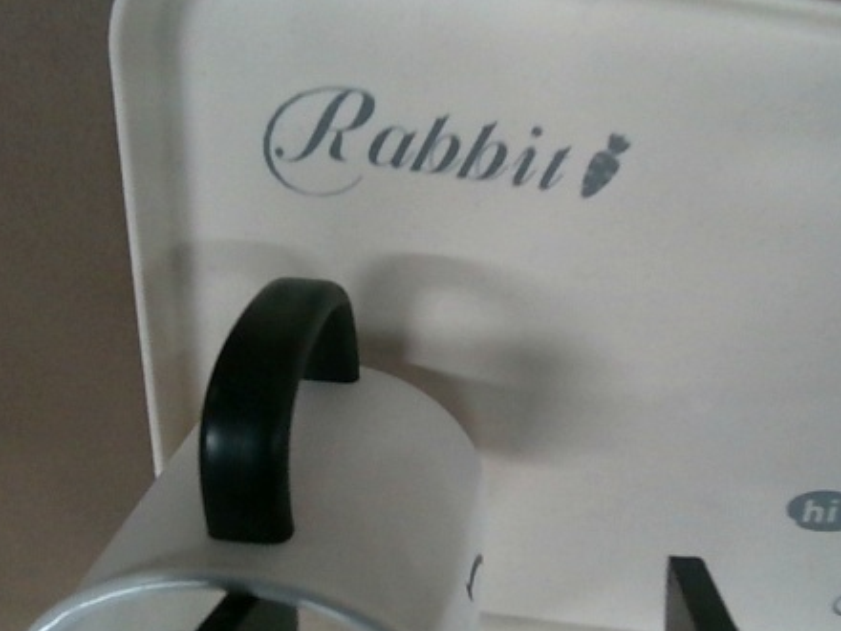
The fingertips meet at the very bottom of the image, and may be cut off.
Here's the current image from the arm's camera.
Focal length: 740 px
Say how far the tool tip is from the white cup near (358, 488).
It measures 4.1 cm.
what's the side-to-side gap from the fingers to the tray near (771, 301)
7.5 cm right or so.
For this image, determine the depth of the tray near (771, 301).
Roughly 19.4 cm from the viewpoint.
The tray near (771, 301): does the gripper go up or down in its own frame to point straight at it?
The gripper should go up.
